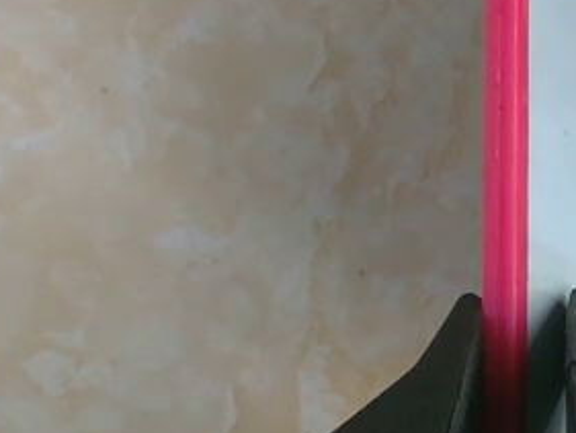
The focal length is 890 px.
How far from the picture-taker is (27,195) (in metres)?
0.371

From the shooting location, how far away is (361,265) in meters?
0.366

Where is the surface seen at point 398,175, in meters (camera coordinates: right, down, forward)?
(0.047, -0.017, 0.371)

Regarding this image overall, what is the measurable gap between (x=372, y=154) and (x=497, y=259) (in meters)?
0.246

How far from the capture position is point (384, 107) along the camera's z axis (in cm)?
37.6

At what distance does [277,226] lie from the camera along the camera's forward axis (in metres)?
0.368

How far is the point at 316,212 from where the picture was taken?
14.53 inches

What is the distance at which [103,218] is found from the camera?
1.212 feet

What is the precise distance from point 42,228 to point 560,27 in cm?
26.3

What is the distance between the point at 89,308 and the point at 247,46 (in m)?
0.120

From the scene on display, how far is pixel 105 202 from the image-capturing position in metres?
0.371

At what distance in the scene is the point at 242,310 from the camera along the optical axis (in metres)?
0.363

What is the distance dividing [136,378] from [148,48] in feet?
0.426

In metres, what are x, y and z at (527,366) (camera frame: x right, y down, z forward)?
(0.035, 0.022, 0.126)

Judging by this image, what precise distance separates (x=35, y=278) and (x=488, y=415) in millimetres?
272

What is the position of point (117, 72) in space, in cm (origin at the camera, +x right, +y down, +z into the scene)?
(-6.4, -5.7, 37.8)

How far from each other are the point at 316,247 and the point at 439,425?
278 millimetres

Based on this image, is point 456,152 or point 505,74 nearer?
point 505,74

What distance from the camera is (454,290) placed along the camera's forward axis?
1.194 ft
